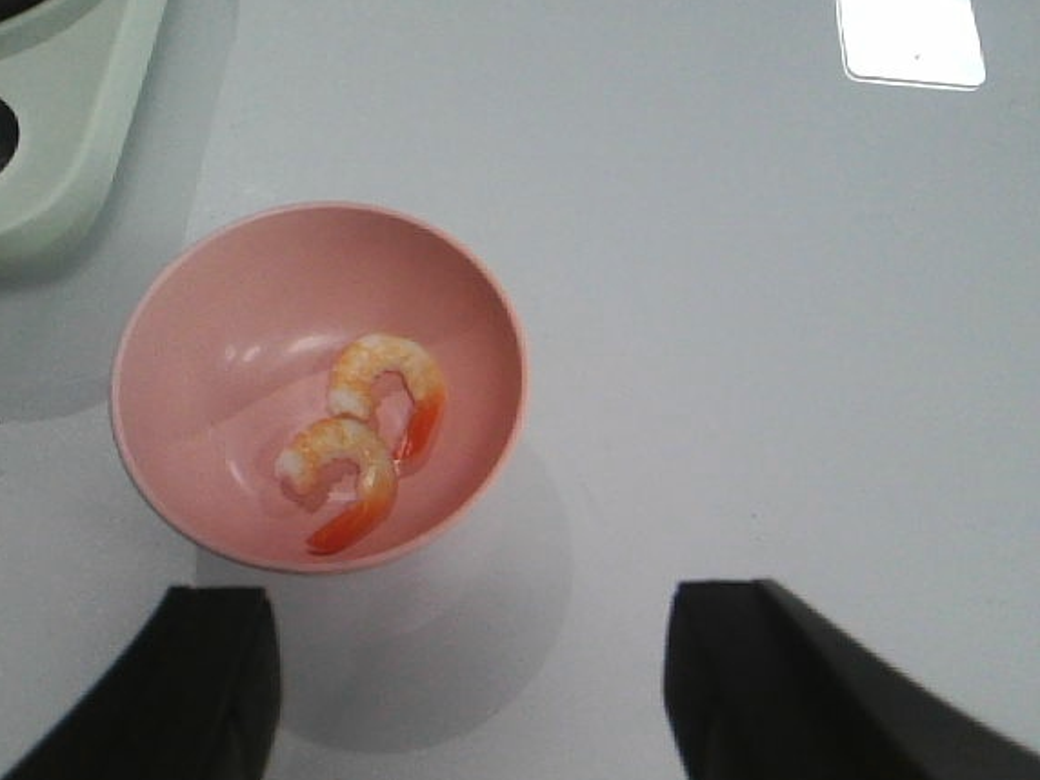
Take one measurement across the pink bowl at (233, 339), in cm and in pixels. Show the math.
Real size ≈ 13.2 cm
Edges: (111, 388), (524, 388)
Apparent size = 524 - 111 = 413 px
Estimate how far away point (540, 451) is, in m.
0.345
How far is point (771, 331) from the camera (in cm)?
36.9
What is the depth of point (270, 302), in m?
0.334
